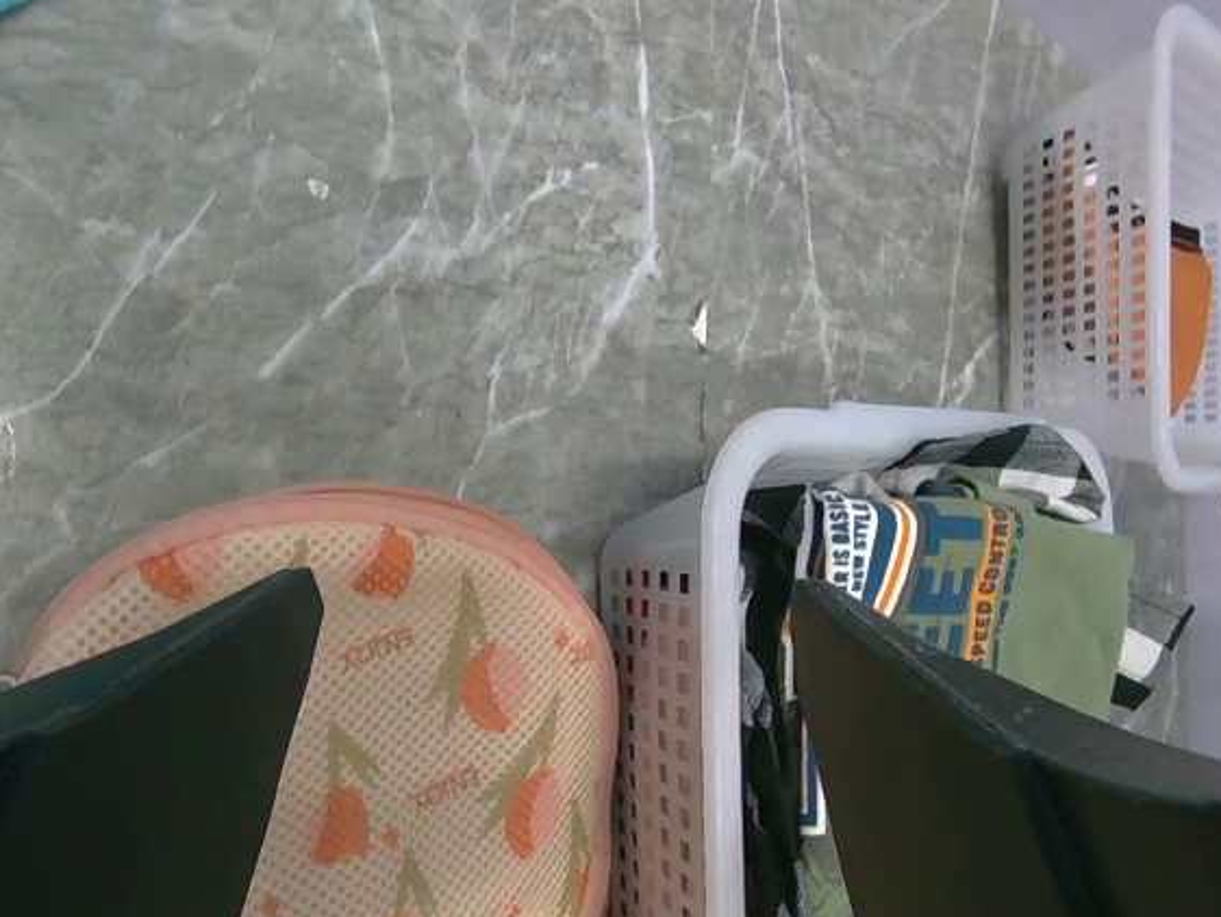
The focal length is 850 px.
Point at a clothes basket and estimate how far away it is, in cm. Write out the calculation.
Pixel: (1137, 133)
Endpoints: (1143, 55), (1143, 459)
Size in pixels = 459 - 55 = 404 px
Real size ≈ 21.5 cm
Depth = focal length × real size / size in pixels = 850 × 21.5 / 404 = 45.2 cm
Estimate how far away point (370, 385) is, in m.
0.29
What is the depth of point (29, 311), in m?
0.23
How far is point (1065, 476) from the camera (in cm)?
34.7
